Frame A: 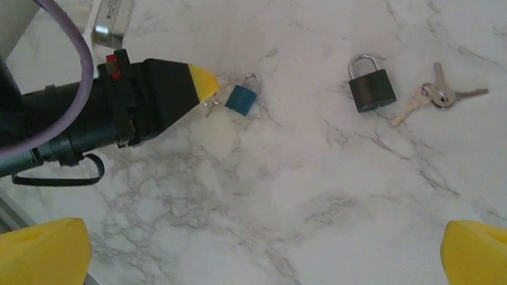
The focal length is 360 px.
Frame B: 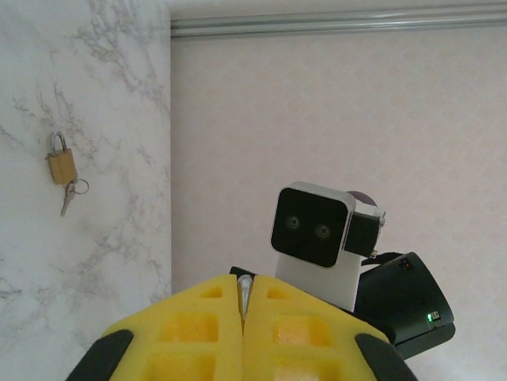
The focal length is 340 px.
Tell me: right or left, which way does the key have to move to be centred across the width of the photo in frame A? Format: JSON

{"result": "left"}

